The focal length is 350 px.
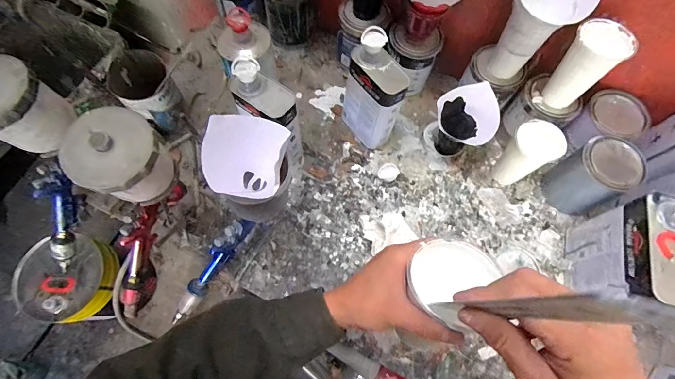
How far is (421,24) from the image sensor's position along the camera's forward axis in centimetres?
65.2

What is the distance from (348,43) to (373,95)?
203 mm

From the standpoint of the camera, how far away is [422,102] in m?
0.793

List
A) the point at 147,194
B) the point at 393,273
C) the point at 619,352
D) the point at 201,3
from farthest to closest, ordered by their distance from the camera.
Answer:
the point at 201,3
the point at 147,194
the point at 393,273
the point at 619,352

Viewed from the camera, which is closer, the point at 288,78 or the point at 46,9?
the point at 288,78

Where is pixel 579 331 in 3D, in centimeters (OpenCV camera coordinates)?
(12.9, 7.6, 18.7)

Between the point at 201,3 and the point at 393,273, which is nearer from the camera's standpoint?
the point at 393,273

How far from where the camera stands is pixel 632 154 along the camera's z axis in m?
0.590

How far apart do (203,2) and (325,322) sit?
1052 mm

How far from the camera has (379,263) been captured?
331mm

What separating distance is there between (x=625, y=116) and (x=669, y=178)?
0.131 metres

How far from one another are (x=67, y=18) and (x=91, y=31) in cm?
7.0

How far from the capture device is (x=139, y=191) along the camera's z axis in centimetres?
45.3

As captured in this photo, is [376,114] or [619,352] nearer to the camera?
[619,352]

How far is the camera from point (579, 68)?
56.0 cm

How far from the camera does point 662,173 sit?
623 mm

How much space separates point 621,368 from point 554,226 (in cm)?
57.8

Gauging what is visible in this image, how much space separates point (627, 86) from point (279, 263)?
718 millimetres

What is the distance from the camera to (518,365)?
0.208 metres

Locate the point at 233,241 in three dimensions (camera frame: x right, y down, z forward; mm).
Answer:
(-166, 83, 561)

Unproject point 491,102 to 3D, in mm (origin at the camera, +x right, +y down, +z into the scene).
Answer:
(285, -162, 647)

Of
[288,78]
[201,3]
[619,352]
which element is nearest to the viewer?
[619,352]

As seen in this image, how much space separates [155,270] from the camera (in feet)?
4.232
